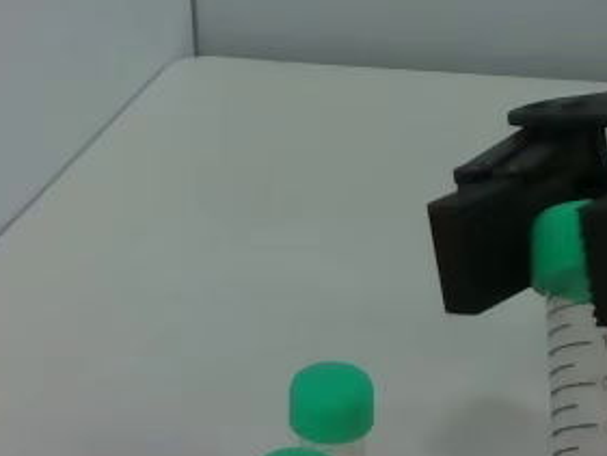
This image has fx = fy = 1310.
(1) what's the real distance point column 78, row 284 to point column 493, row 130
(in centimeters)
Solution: Straight line: 26.0 cm.
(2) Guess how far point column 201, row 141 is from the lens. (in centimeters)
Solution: I'd say 71.5 cm.
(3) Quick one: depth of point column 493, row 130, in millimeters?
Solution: I'd estimate 724 mm.
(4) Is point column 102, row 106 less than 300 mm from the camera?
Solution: no
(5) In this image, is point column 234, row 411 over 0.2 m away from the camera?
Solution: yes
